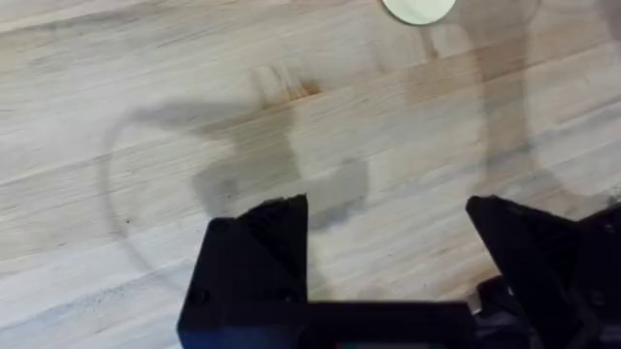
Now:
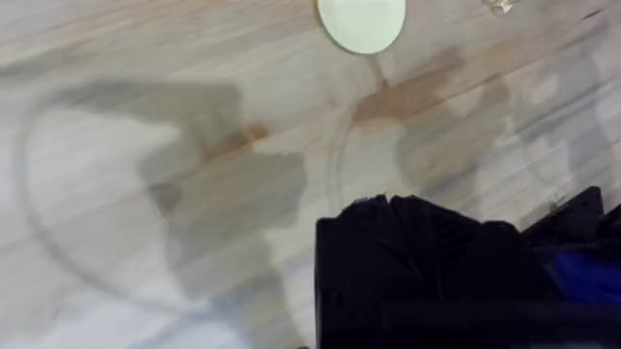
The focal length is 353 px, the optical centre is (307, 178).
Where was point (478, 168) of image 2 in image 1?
[530, 148]
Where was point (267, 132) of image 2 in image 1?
[319, 89]
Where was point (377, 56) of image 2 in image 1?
[429, 27]
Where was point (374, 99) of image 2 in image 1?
[423, 68]
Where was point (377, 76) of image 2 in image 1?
[428, 46]
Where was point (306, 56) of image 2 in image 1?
[360, 23]
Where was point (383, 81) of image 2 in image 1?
[434, 52]
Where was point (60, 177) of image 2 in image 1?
[141, 110]
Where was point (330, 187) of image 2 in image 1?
[374, 149]
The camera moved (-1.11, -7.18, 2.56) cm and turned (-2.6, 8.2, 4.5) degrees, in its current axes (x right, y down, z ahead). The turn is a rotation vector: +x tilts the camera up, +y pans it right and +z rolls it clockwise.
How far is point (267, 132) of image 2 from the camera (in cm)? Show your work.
Same point in image 1: (319, 89)
Lens distortion: small
Corrected for the turn = (319, 89) rotated by (2.6, -8.2, -4.5) degrees = (260, 72)
Shift in y = 72 - 132 = -60 px
Pixels from centre = 72 - 178 = -106 px
Depth = (focal length * move down - pixels from centre * move ahead) / shift = (353 * (-7.18) - (-106) * 2.56) / (-60) = (-2534.54 - (-271.36)) / (-60) = -2263.18 / (-60) = 37.7 cm
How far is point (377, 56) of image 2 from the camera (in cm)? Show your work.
Same point in image 1: (429, 27)
Lens distortion: small
Corrected for the turn = (429, 27) rotated by (2.6, -8.2, -4.5) degrees = (364, 6)
Shift in y = 6 - 56 = -50 px
Pixels from centre = 6 - 178 = -172 px
Depth = (focal length * move down - pixels from centre * move ahead) / shift = (353 * (-7.18) - (-172) * 2.56) / (-50) = (-2534.54 - (-440.32)) / (-50) = -2094.22 / (-50) = 41.9 cm
